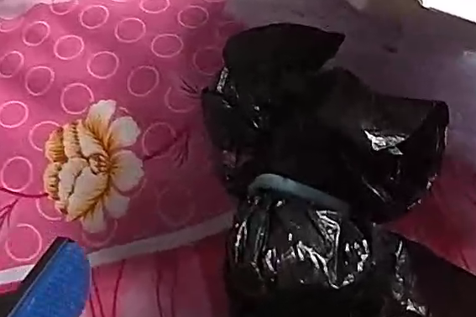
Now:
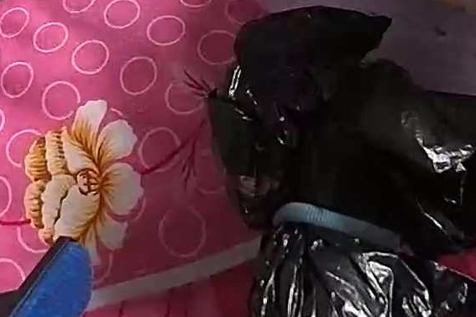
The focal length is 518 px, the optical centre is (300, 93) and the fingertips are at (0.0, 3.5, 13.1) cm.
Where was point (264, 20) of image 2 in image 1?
[244, 34]
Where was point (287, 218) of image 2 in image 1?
[258, 185]
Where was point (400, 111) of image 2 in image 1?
[349, 106]
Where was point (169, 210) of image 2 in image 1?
[165, 187]
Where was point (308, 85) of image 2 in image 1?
[279, 85]
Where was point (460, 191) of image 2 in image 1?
[397, 171]
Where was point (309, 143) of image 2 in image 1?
[278, 128]
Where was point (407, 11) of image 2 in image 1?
[364, 32]
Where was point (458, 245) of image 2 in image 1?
[392, 209]
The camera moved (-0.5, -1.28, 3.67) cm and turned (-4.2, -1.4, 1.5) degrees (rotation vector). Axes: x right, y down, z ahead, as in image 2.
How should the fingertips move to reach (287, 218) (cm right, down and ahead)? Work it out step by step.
Match in image 1: (258, 185)
Lens distortion: small
With the camera's turn undone = (258, 185) rotated by (4.2, 1.4, -1.5) degrees = (273, 147)
Parallax in y = 147 - 218 = -71 px
Pixels from centre = 147 - 93 = 54 px
Depth = (focal length * move down - pixels from centre * move ahead) / parallax = (518 * (-1.28) - 54 * 3.67) / (-71) = (-663.04 - 198.18) / (-71) = -861.22 / (-71) = 12.1 cm
Right of the camera = (x - centre x) * depth / focal length = (287 - 300) * 12.1 / 518 = -0.3 cm
Down from the camera = (y - centre y) * depth / focal length = (218 - 93) * 12.1 / 518 = 2.9 cm
Offset = (right, down, depth) - fingertips = (-0.3, 2.9, 12.1) - (0.0, 3.5, 13.1) = (-0.3, -0.6, -1.0) cm
Would the fingertips close on that exact spot? yes
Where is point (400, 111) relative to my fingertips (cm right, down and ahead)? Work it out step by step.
Match in image 1: (349, 106)
Lens distortion: small
With the camera's turn undone = (349, 106) rotated by (4.2, 1.4, -1.5) degrees = (362, 67)
Parallax in y = 67 - 111 = -44 px
Pixels from centre = 67 - 93 = -26 px
Depth = (focal length * move down - pixels from centre * move ahead) / parallax = (518 * (-1.28) - (-26) * 3.67) / (-44) = (-663.04 - (-95.42)) / (-44) = -567.62 / (-44) = 12.9 cm
Right of the camera = (x - centre x) * depth / focal length = (400 - 300) * 12.9 / 518 = 2.5 cm
Down from the camera = (y - centre y) * depth / focal length = (111 - 93) * 12.9 / 518 = 0.4 cm
Offset = (right, down, depth) - fingertips = (2.5, 0.4, 12.9) - (0.0, 3.5, 13.1) = (2.5, -3.1, -0.2) cm
Would the fingertips close on that exact spot? no
